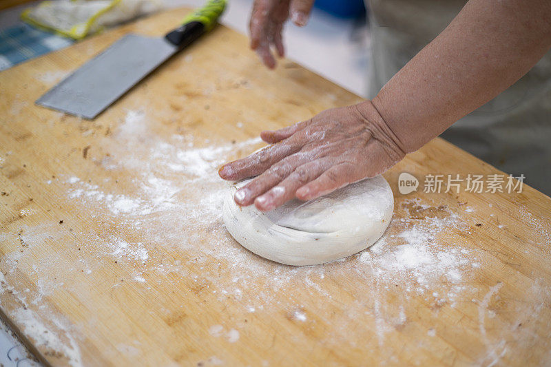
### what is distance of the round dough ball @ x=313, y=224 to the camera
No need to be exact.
Approximately 63 centimetres

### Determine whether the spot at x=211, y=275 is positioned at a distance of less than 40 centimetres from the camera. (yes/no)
No

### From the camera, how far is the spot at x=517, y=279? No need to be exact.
Approximately 63 centimetres

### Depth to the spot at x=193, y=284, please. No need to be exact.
Approximately 63 centimetres

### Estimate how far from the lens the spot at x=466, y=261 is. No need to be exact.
Approximately 65 centimetres

